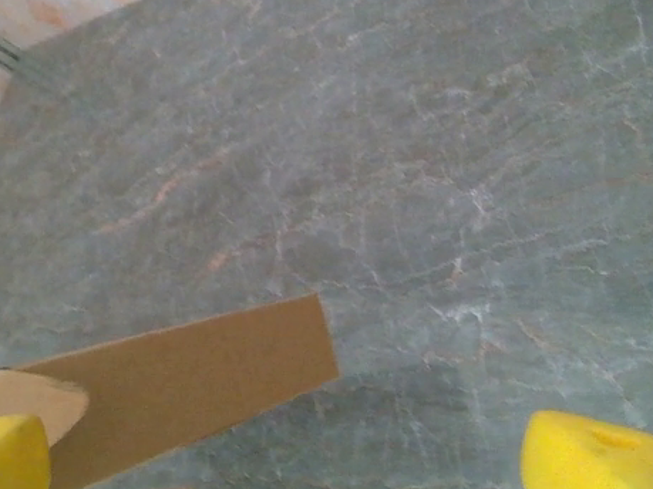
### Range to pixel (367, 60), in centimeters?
43.0 cm

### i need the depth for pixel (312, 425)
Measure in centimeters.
34.9 cm

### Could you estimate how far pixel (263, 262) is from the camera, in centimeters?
41.5 cm

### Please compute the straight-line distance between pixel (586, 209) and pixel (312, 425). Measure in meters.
0.202 m

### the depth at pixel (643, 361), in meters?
0.272 m

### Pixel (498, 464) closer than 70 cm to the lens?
Yep

